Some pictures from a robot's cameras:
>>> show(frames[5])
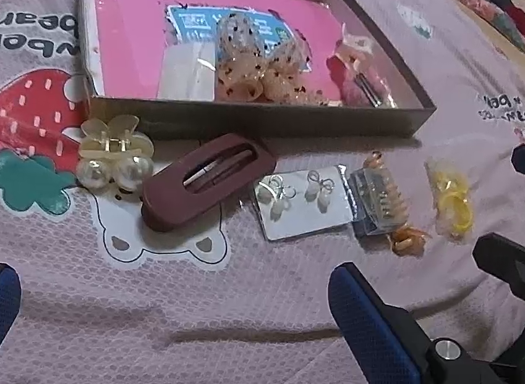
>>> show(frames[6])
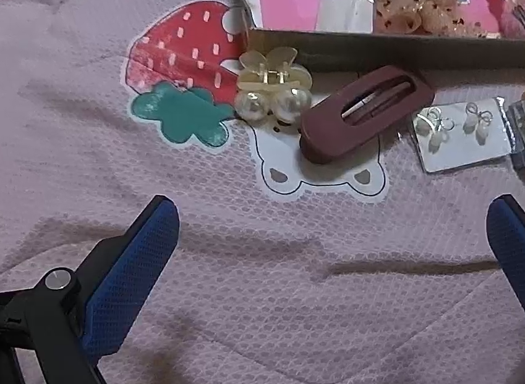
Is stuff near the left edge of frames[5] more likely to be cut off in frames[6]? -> No.
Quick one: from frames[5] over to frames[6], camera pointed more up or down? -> Down.
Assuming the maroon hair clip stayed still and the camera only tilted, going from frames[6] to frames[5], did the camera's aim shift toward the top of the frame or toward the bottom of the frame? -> Toward the top of the frame.
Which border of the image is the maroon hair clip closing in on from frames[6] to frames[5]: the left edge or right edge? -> Left edge.
